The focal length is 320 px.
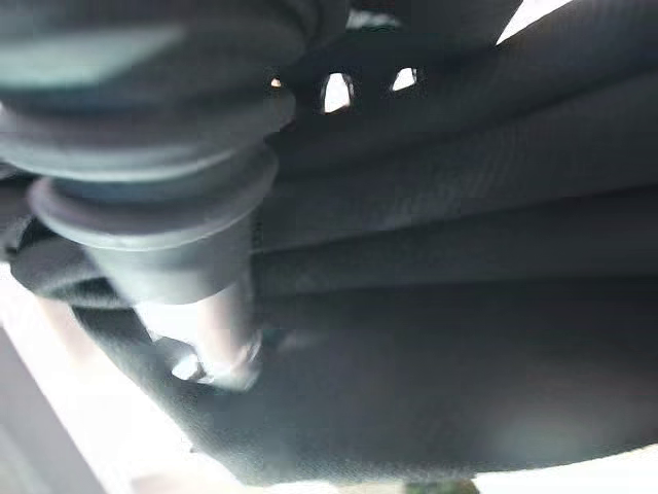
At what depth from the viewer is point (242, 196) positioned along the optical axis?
43 millimetres

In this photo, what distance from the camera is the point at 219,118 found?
0.034 metres

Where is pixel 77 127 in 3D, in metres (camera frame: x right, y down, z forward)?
(-0.023, -0.013, 0.032)

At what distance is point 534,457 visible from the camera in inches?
3.02

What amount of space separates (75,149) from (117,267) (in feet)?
0.071

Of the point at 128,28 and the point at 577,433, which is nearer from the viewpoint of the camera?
the point at 128,28

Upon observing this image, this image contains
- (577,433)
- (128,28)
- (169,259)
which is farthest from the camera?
(577,433)

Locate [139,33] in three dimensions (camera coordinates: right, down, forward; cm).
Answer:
(-1.4, -1.8, 2.6)

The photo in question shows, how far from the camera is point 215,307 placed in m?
0.060

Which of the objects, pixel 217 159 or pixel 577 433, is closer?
pixel 217 159

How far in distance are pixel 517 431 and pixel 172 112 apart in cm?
9.5

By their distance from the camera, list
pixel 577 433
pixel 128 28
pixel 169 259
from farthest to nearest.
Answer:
pixel 577 433
pixel 169 259
pixel 128 28

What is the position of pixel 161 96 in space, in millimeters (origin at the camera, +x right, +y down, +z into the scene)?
(-14, -16, 31)

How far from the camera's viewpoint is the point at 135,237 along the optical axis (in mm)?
40

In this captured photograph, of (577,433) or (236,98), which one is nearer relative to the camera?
(236,98)

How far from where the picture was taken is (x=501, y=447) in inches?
3.05

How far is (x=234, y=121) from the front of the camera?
3.6 cm

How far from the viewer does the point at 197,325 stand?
64 millimetres

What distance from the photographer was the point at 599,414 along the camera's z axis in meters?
0.075

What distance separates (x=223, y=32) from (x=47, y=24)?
14 millimetres

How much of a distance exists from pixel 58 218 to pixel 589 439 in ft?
0.371
